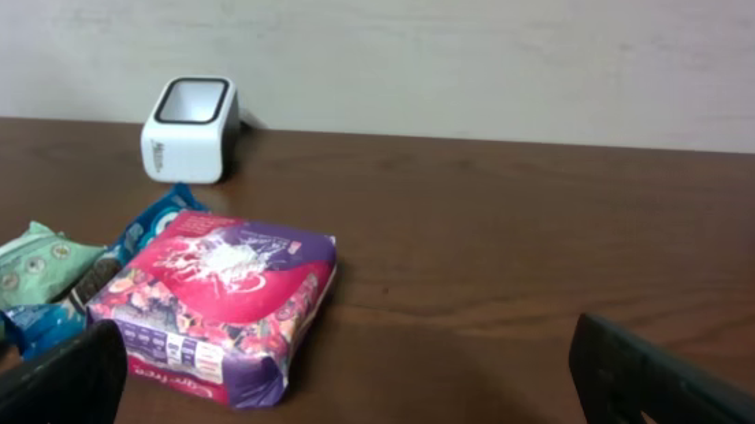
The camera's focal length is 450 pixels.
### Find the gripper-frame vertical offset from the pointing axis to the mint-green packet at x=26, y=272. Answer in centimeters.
10.7 centimeters down

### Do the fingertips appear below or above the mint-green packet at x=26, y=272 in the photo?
below

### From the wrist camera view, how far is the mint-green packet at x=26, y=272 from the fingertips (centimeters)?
31.2 centimeters

